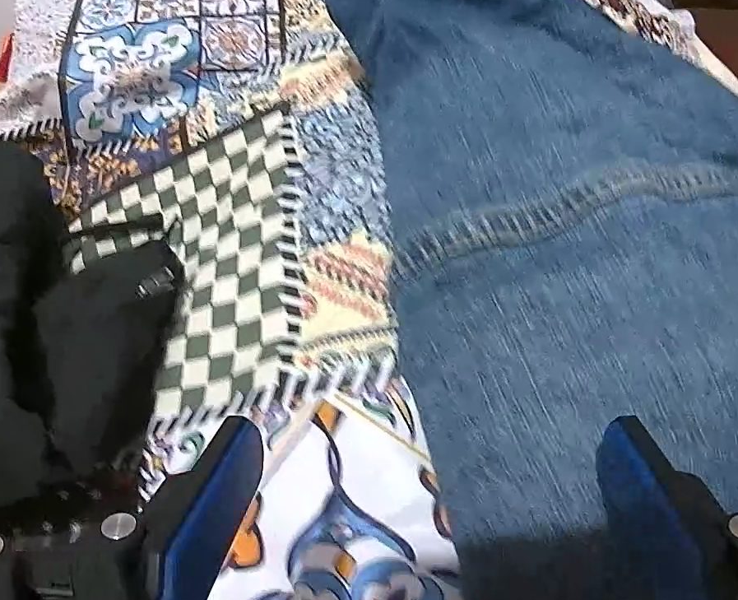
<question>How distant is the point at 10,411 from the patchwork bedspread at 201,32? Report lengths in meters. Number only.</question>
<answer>0.393</answer>
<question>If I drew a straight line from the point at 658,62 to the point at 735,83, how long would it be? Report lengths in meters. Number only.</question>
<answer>0.383</answer>
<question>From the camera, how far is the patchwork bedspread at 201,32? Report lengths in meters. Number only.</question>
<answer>0.421</answer>
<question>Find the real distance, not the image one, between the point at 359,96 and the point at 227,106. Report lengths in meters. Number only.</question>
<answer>0.097</answer>
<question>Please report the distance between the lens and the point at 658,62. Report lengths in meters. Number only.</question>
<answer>0.186</answer>
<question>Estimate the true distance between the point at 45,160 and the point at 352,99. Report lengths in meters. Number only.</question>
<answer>0.326</answer>
